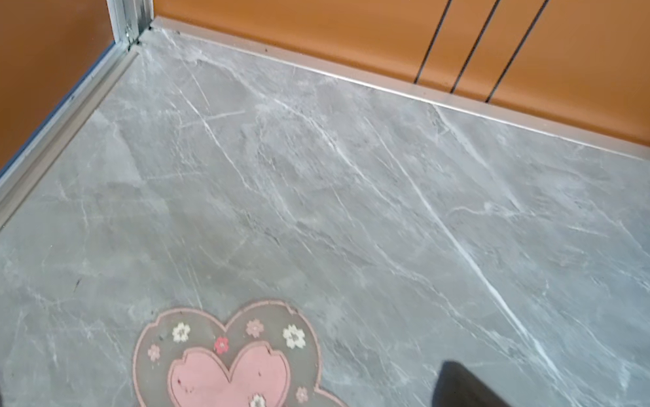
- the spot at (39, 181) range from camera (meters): 0.325
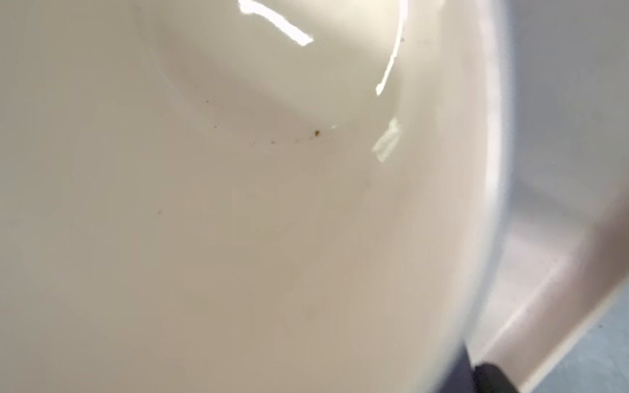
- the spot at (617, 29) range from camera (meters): 0.103
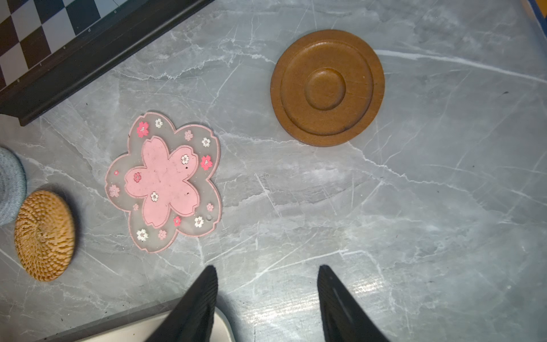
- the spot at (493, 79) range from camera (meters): 0.177
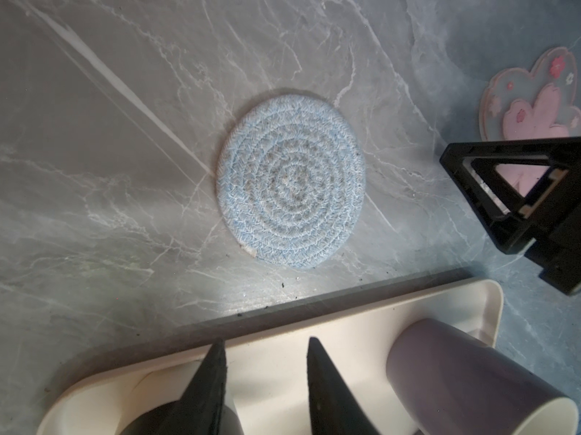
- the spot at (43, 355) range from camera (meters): 0.127
